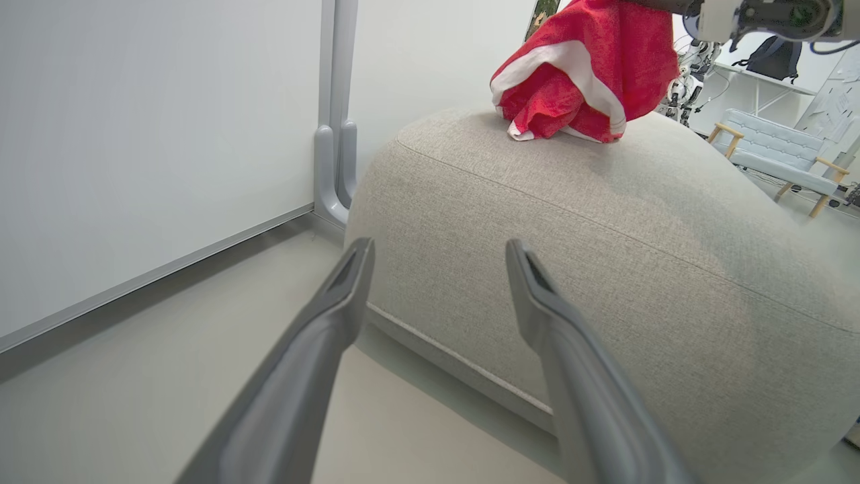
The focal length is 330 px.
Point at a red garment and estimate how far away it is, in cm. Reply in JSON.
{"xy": [586, 76], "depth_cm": 33.5}
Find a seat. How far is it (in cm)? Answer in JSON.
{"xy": [766, 146], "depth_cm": 185.9}
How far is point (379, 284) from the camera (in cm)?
40.5
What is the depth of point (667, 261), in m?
0.278
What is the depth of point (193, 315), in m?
0.479
